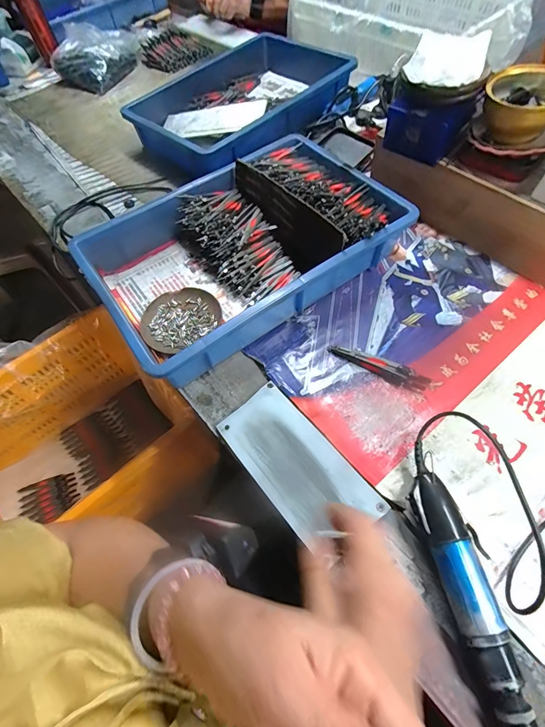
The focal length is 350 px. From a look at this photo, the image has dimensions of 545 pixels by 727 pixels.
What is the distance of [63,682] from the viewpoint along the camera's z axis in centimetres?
19.3

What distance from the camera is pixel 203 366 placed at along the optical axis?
0.465m

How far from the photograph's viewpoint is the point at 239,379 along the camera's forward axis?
18.72 inches

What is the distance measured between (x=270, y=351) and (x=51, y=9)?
1.559 meters

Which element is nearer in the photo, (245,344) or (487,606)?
(487,606)

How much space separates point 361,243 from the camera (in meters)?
0.480

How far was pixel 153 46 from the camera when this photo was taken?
1001 mm

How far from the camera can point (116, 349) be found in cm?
86.2

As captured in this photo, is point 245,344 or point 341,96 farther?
point 341,96

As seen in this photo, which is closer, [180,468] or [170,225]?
[170,225]

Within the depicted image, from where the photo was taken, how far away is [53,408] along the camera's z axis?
820 millimetres

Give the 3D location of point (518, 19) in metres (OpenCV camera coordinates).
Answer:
(0.560, -0.784, 0.813)

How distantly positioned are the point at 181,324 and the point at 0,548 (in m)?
0.328

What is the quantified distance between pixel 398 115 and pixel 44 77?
1.098m

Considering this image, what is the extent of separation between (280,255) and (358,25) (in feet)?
2.350

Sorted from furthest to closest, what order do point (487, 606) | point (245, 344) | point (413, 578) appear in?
point (245, 344) > point (413, 578) > point (487, 606)

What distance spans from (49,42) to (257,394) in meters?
1.316

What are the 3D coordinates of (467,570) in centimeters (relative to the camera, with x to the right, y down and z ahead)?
(17.3, 18.4, 31.9)

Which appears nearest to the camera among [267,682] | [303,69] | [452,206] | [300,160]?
[267,682]

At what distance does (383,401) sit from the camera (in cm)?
44.8

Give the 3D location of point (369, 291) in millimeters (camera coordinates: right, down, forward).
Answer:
(146, -109, 541)

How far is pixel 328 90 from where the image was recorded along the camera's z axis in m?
0.741

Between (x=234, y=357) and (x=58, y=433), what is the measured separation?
2.087 ft
